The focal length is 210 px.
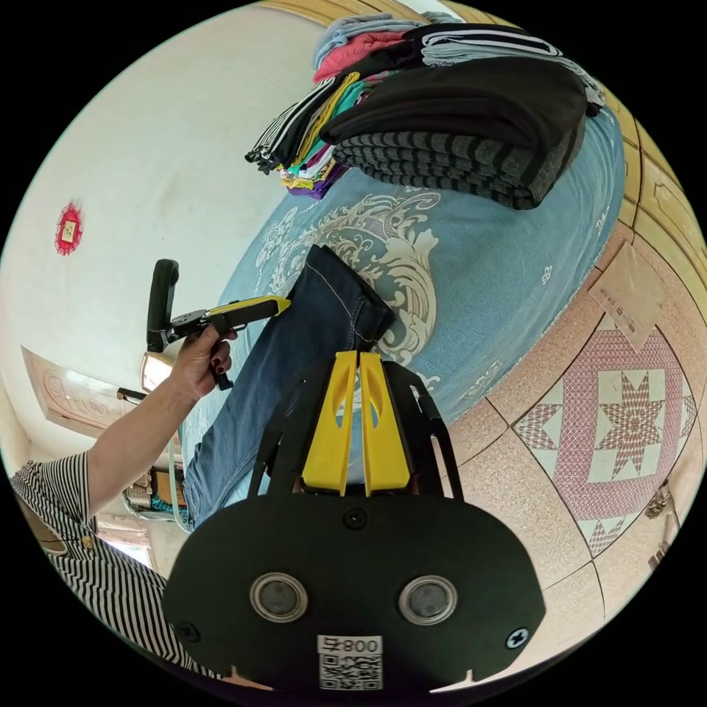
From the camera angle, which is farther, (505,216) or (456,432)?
(456,432)

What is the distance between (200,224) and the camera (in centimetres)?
65.9

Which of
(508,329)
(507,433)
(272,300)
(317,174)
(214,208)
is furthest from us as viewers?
(214,208)

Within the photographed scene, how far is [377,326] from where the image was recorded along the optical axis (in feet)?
0.63

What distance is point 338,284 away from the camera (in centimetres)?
25.3

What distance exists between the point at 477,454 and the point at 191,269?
1432mm

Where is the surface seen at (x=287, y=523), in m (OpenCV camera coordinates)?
(-0.018, 0.043, 0.042)

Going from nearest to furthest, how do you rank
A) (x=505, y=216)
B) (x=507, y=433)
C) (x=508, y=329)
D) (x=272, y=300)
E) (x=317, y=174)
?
(x=505, y=216), (x=508, y=329), (x=272, y=300), (x=317, y=174), (x=507, y=433)

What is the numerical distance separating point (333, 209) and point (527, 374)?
2.284ft

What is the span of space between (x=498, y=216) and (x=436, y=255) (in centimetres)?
8.0

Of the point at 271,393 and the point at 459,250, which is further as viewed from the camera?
the point at 271,393

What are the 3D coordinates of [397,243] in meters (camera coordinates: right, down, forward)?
(0.048, -0.135, 0.217)

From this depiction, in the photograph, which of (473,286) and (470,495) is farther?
(470,495)

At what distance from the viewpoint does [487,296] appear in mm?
168

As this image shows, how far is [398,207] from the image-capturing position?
24.1 cm

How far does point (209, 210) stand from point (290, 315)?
86.8cm

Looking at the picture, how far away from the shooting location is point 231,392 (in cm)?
45.6

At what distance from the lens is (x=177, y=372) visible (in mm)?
233

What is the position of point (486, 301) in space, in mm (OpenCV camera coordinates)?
(124, -55, 170)

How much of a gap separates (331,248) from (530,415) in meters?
0.69

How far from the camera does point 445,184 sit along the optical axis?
0.589 ft

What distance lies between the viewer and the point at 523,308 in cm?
18.4

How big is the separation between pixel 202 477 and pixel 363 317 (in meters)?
0.74
